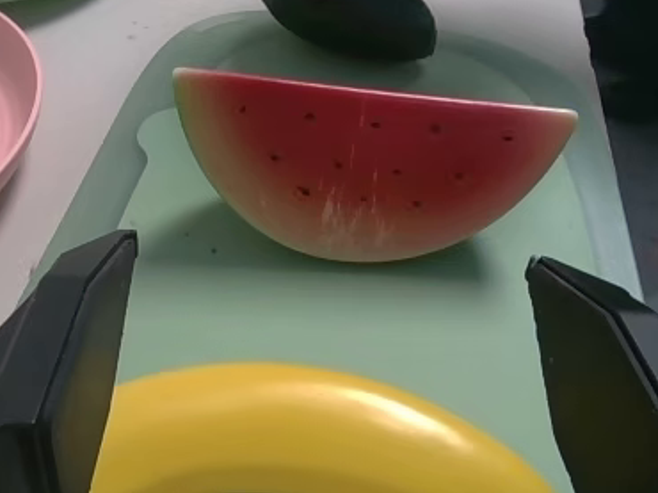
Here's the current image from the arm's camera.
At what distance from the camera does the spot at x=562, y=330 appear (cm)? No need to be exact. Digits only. 12
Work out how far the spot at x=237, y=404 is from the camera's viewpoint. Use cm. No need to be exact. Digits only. 18
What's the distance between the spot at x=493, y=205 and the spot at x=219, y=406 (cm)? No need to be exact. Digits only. 12
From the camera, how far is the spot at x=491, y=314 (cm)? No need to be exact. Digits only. 25
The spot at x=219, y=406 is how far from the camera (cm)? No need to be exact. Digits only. 18
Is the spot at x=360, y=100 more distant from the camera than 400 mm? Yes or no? no
